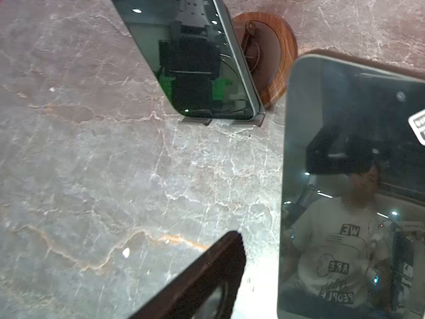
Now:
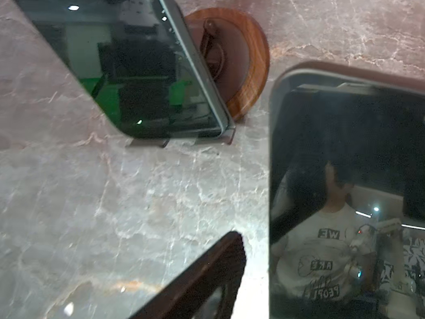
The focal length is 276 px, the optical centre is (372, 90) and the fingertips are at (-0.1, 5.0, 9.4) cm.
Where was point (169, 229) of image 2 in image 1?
[206, 195]
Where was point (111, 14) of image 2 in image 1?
[170, 16]
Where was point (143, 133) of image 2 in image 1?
[191, 114]
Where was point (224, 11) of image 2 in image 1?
[263, 15]
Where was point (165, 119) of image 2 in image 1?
[208, 110]
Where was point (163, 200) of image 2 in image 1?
[204, 171]
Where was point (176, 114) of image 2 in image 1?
[217, 107]
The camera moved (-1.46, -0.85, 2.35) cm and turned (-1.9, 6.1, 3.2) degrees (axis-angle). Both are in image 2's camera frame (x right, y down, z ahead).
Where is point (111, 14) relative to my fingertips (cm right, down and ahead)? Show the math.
Match in image 1: (170, 16)
Lens distortion: small, but non-square pixels can throw off triangulation
Depth: about 13.2 cm
Right of the camera = (x - centre x) * depth / focal length = (111 - 372) * 13.2 / 276 = -12.5 cm
Down from the camera = (y - centre y) * depth / focal length = (14 - 90) * 13.2 / 276 = -3.6 cm
From the fingertips = (right, down, depth) - fingertips = (-12.5, -3.6, 13.2) - (-0.1, 5.0, 9.4) = (-12.4, -8.6, 3.8) cm
Would closing now pinch that exact spot? no
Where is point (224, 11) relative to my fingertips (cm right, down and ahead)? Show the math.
Match in image 1: (263, 15)
Lens distortion: small
With the camera's turn undone = (263, 15) rotated by (1.9, -6.1, -3.2) degrees = (222, 8)
Shift in y = 8 - 11 = -3 px, too small to triangulate
Depth: about 22.4 cm
Right of the camera: about -12.0 cm
Down from the camera: about -6.1 cm
From the fingertips = (right, down, depth) - fingertips = (-12.0, -6.1, 22.4) - (-0.1, 5.0, 9.4) = (-11.9, -11.1, 13.0) cm
Would closing now pinch that exact spot? no
